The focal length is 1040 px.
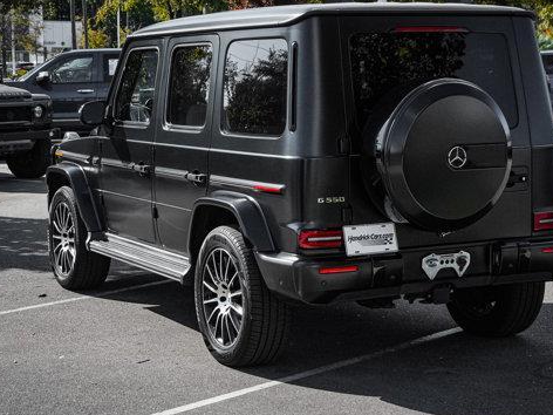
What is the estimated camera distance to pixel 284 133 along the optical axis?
550 centimetres

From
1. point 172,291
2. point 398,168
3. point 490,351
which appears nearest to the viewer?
point 398,168

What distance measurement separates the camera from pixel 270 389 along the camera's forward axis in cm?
556

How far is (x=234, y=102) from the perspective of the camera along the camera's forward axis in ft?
19.7

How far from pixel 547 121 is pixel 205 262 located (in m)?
2.15

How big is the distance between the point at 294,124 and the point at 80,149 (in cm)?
306

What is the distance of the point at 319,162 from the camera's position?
17.6ft

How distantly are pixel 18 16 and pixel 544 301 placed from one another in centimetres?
5867

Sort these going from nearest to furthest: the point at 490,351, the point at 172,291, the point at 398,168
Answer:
1. the point at 398,168
2. the point at 490,351
3. the point at 172,291

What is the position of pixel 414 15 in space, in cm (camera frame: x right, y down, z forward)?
(75, -104, 560)

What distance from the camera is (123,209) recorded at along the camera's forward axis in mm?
7392

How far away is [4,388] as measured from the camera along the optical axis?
18.5 feet

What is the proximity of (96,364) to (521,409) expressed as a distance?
8.10ft

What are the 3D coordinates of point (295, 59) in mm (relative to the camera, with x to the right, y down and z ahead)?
(102, -783, 5465)

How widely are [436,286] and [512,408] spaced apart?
2.63 ft

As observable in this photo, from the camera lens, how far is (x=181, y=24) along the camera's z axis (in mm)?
6727

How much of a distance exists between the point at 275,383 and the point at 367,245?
932mm

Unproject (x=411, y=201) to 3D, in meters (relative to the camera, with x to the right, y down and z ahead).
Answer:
(0.69, -0.03, 5.31)

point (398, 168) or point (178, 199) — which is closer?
point (398, 168)

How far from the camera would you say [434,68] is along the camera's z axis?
5.67 metres

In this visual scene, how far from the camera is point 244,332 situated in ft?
18.8

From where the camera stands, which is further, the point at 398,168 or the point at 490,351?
the point at 490,351

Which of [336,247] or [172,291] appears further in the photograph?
[172,291]
